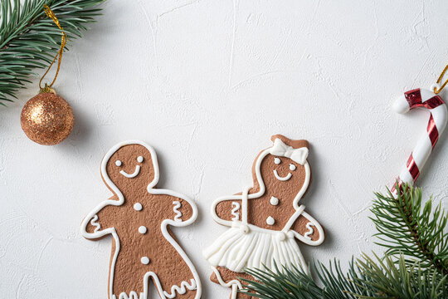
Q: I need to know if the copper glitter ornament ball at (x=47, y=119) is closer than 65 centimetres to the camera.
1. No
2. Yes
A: 2
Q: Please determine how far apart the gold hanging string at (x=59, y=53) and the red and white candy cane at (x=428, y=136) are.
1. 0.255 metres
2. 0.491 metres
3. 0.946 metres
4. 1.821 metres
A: 1
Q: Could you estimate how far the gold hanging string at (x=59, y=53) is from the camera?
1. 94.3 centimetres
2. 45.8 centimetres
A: 2
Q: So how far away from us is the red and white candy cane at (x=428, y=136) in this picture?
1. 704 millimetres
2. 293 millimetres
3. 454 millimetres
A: 3
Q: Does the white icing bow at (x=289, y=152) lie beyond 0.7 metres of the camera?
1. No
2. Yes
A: 1
